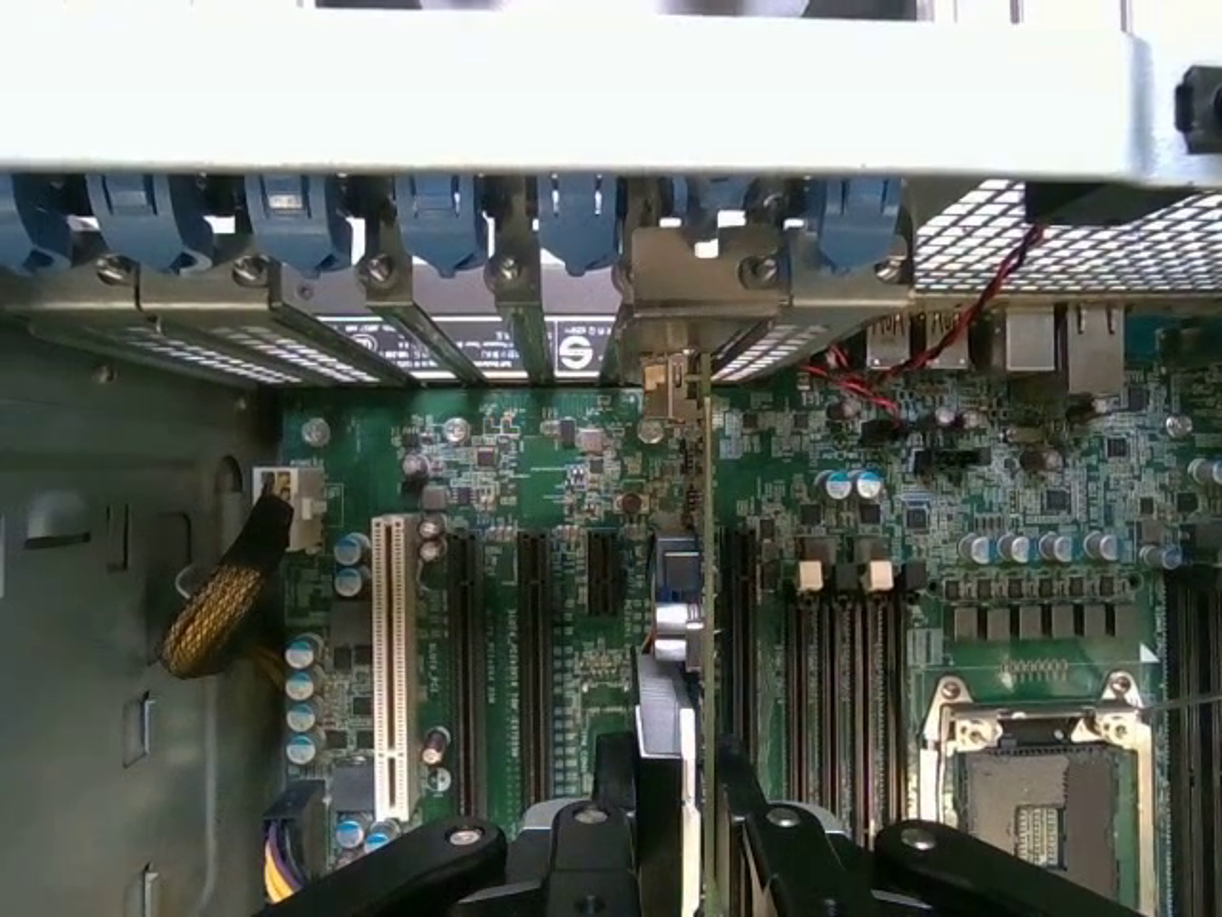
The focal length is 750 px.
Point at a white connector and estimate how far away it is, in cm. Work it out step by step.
Position in the image: (398, 658)
Opposite edges: (395, 514), (395, 818)
Apparent size = 818 - 514 = 304 px
Actual size ~ 8.6 cm
Distance from the camera = focal length * actual size / apparent size = 750 * 8.6 / 304 = 21.2 cm
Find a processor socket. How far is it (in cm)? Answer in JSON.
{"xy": [1041, 793], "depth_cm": 23.2}
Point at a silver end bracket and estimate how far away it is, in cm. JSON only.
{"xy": [688, 277], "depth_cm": 12.0}
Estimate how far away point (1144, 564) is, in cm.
23.7
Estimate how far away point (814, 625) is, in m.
0.230
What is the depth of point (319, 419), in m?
0.226
